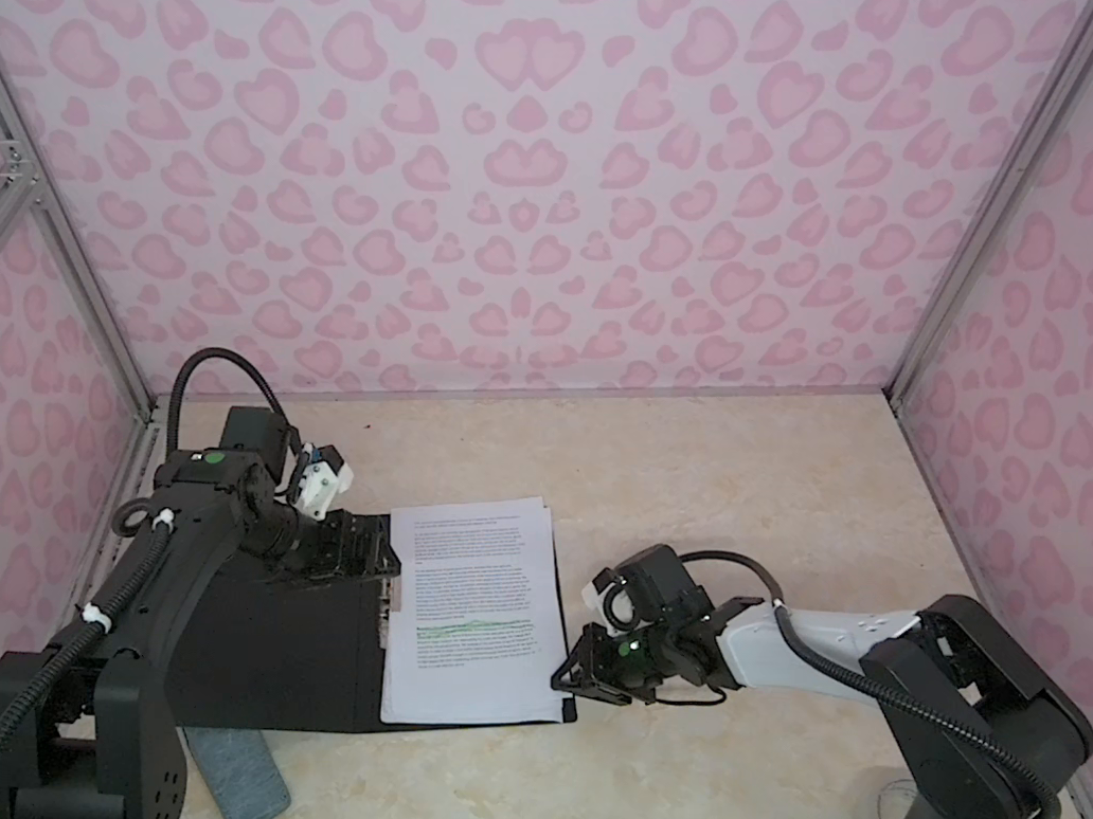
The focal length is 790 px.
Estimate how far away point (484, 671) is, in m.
0.94
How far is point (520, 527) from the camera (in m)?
1.07
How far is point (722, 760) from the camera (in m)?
0.88
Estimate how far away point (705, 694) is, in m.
0.93
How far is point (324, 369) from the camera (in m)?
1.23
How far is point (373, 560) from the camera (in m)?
0.78
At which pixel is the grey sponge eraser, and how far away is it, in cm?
(250, 793), 82.6 cm
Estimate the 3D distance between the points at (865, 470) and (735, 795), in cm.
53.4
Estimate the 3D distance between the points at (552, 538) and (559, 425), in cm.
21.3
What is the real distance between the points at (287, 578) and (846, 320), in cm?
88.8
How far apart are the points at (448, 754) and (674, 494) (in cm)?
47.7
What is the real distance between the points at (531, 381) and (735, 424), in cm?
31.9
